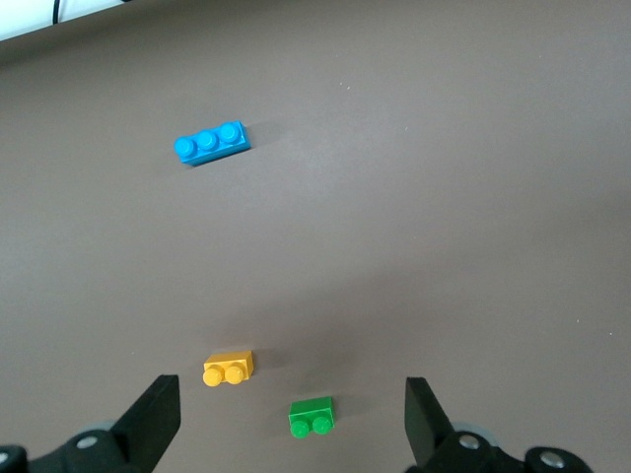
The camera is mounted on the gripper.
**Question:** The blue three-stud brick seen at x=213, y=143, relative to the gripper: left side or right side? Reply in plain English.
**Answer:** To bring the tool in line with the blue three-stud brick seen at x=213, y=143, nudge it left.

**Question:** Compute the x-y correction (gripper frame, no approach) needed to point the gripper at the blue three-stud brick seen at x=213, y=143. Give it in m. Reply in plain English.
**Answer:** In the tool frame, pointing the fingers straight at the blue three-stud brick seen at x=213, y=143 calls for a shift of 0.133m to the left and 0.163m up.

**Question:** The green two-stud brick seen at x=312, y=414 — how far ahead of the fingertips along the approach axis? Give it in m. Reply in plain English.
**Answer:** Along the tool axis, the green two-stud brick seen at x=312, y=414 sits beyond the tool tip by 0.366m.

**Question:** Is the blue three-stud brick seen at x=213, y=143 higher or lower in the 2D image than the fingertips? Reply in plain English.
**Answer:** The blue three-stud brick seen at x=213, y=143 is higher in the 2D image.

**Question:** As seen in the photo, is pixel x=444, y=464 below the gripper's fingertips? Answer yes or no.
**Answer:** Yes.

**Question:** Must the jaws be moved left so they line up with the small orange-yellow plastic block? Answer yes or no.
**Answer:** yes

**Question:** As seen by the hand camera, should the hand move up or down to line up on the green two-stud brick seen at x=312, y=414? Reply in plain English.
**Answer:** To aim directly at the green two-stud brick seen at x=312, y=414, the end effector must shift, in its own camera frame, down.

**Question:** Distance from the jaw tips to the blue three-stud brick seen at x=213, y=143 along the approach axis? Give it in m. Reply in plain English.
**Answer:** Only counting the approach direction, the blue three-stud brick seen at x=213, y=143 is forward of the fingertip plane by 0.370m.

